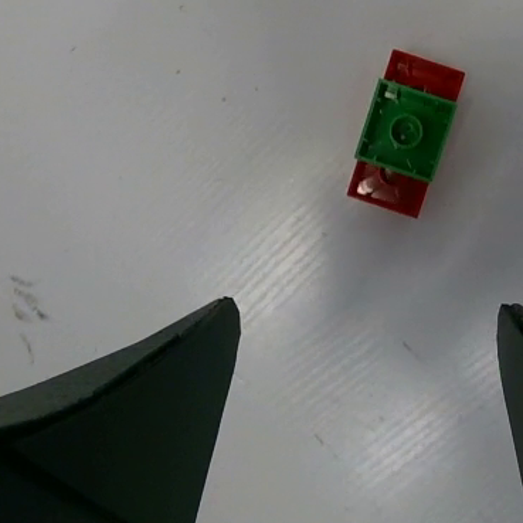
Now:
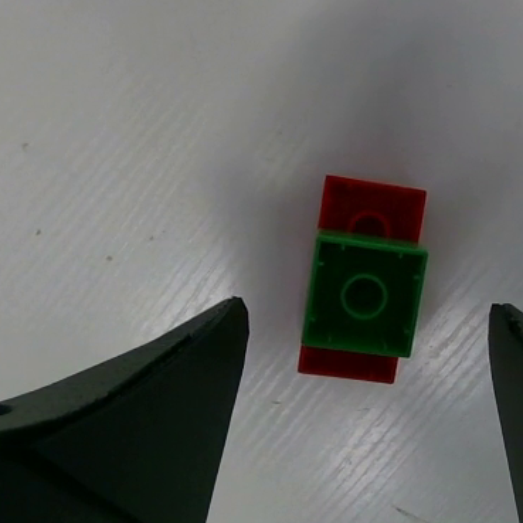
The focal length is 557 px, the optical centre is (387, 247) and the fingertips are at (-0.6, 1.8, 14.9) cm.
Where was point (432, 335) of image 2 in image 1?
[453, 201]
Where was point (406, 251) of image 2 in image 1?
[441, 101]
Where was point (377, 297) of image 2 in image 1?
[415, 132]
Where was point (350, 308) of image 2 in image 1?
[394, 137]
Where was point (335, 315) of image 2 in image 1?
[382, 141]
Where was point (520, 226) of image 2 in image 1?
out of view
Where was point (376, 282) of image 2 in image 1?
[416, 121]
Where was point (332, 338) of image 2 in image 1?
[377, 157]
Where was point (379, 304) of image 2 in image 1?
[415, 138]
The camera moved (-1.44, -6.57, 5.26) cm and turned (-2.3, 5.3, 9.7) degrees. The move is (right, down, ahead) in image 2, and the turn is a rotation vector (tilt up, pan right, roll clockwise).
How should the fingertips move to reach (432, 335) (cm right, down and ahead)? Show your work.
In image 1: (453, 201)
Lens distortion: small
With the camera's turn undone = (453, 201) rotated by (2.3, -5.3, -9.7) degrees = (391, 173)
Parallax in y = 173 − 335 = -162 px
Pixels from centre = 173 − 247 = -74 px
Depth = (focal length × move down − pixels from centre × move ahead) / parallax = (557 × (-6.57) − (-74) × 5.26) / (-162) = (-3659.49 − (-389.24)) / (-162) = -3270.25 / (-162) = 20.2 cm
Right of the camera = (x − centre x) × depth / focal length = (432 − 387) × 20.2 / 557 = 1.6 cm
Down from the camera = (y − centre y) × depth / focal length = (335 − 247) × 20.2 / 557 = 3.2 cm
From the fingertips = (right, down, depth) − fingertips = (1.6, 3.2, 20.2) − (-0.6, 1.8, 14.9) = (2.2, 1.4, 5.3) cm
Would closing now pinch that exact spot? no
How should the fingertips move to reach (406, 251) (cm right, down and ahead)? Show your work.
In image 1: (441, 101)
Lens distortion: small
With the camera's turn undone = (441, 101) rotated by (2.3, -5.3, -9.7) degrees = (362, 75)
Parallax in y = 75 − 251 = -176 px
Pixels from centre = 75 − 247 = -172 px
Depth = (focal length × move down − pixels from centre × move ahead) / parallax = (557 × (-6.57) − (-172) × 5.26) / (-176) = (-3659.49 − (-904.72)) / (-176) = -2754.77 / (-176) = 15.7 cm
Right of the camera = (x − centre x) × depth / focal length = (406 − 387) × 15.7 / 557 = 0.5 cm
Down from the camera = (y − centre y) × depth / focal length = (251 − 247) × 15.7 / 557 = 0.1 cm
From the fingertips = (right, down, depth) − fingertips = (0.5, 0.1, 15.7) − (-0.6, 1.8, 14.9) = (1.1, -1.7, 0.8) cm
Would closing now pinch that exact spot? no
